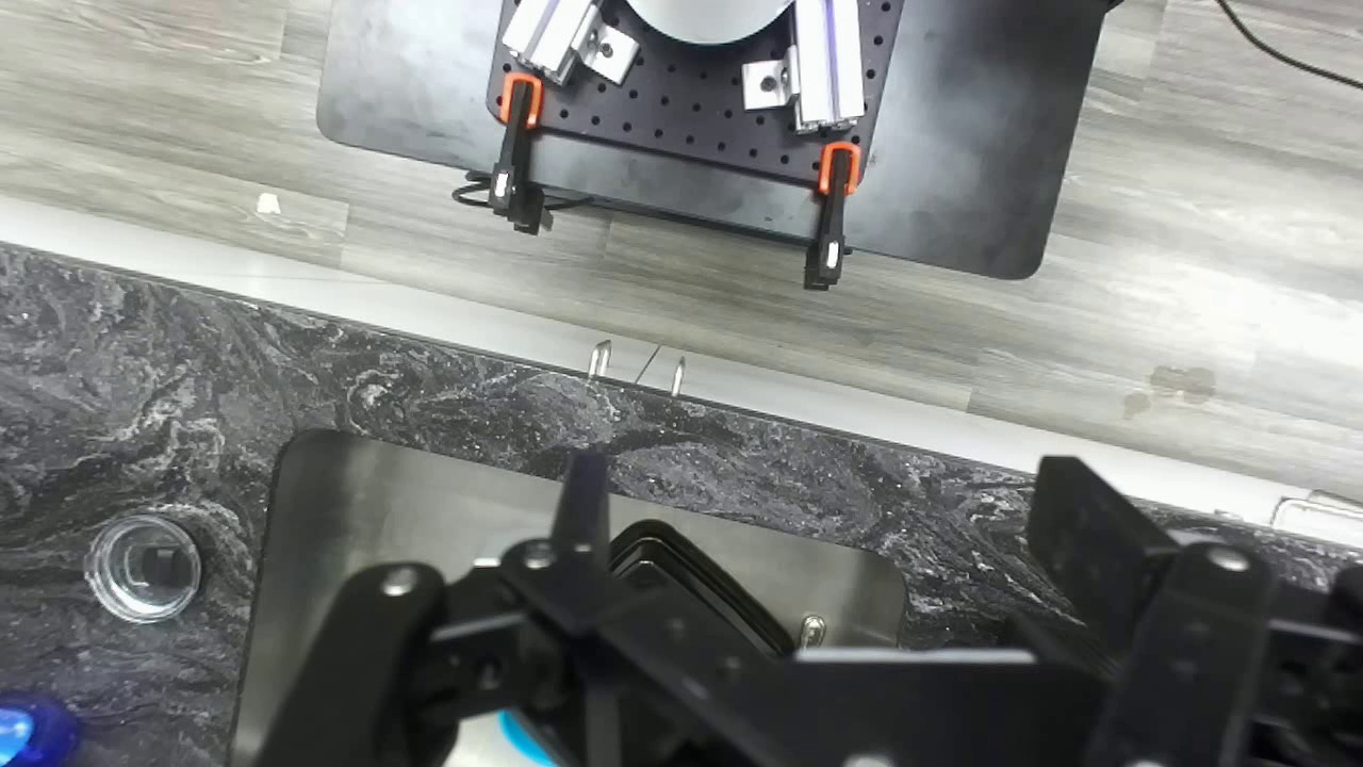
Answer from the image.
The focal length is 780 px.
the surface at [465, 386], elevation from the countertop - 0 inches.
